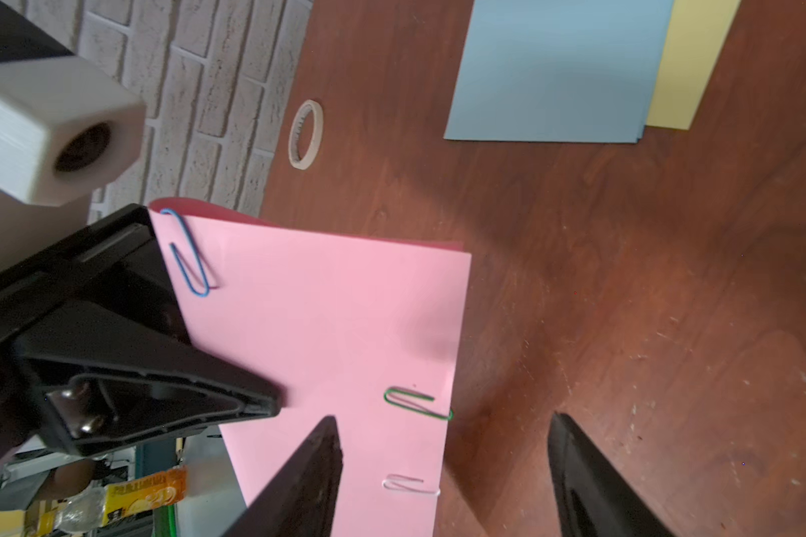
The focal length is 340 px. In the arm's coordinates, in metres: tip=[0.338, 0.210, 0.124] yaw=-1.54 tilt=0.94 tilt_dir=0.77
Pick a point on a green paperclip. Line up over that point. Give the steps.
Green paperclip: pixel (419, 404)
Where the gripper would land: (594, 377)
Gap right in the picture ≈ -0.041 m
Gap up in the picture ≈ -0.005 m
Picture right, in the arm's axes = (cos(yaw), sin(yaw)) = (cos(-1.54), sin(-1.54)) = (0.031, -1.000)
Picture up, in the arm's axes = (-sin(yaw), cos(yaw)) = (1.000, 0.031)
Move = gap right × picture right + gap up × picture up = -0.041 × (0.031, -1.000) + (-0.005) × (1.000, 0.031) = (-0.006, 0.041) m
Goal = tip + move = (0.338, 0.210) + (-0.006, 0.041) = (0.332, 0.251) m
Length of the move = √((-0.006)² + 0.041²) = 0.041 m
Lined up before moving (within 0.02 m)? 0.041 ≥ 0.02, so no
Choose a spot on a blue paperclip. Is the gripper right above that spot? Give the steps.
Blue paperclip: pixel (189, 255)
Where the gripper would land: (594, 377)
Gap right in the picture ≈ -0.084 m
Gap up in the picture ≈ 0.050 m
Picture right, in the arm's axes = (cos(yaw), sin(yaw)) = (cos(-1.54), sin(-1.54)) = (0.031, -1.000)
Picture up, in the arm's axes = (-sin(yaw), cos(yaw)) = (1.000, 0.031)
Move = gap right × picture right + gap up × picture up = -0.084 × (0.031, -1.000) + 0.050 × (1.000, 0.031) = (0.047, 0.086) m
Goal = tip + move = (0.338, 0.210) + (0.047, 0.086) = (0.385, 0.296) m
Length of the move = √(0.047² + 0.086²) = 0.098 m
Lined up (within 0.02 m)? 0.098 ≥ 0.02, so no
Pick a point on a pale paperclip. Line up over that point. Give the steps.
Pale paperclip: pixel (411, 485)
Where the gripper would land: (594, 377)
Gap right in the picture ≈ -0.068 m
Gap up in the picture ≈ -0.048 m
Picture right, in the arm's axes = (cos(yaw), sin(yaw)) = (cos(-1.54), sin(-1.54)) = (0.031, -1.000)
Picture up, in the arm's axes = (-sin(yaw), cos(yaw)) = (1.000, 0.031)
Move = gap right × picture right + gap up × picture up = -0.068 × (0.031, -1.000) + (-0.048) × (1.000, 0.031) = (-0.050, 0.067) m
Goal = tip + move = (0.338, 0.210) + (-0.050, 0.067) = (0.288, 0.277) m
Length of the move = √((-0.050)² + 0.067²) = 0.084 m
Lined up before moving (within 0.02 m)? 0.084 ≥ 0.02, so no
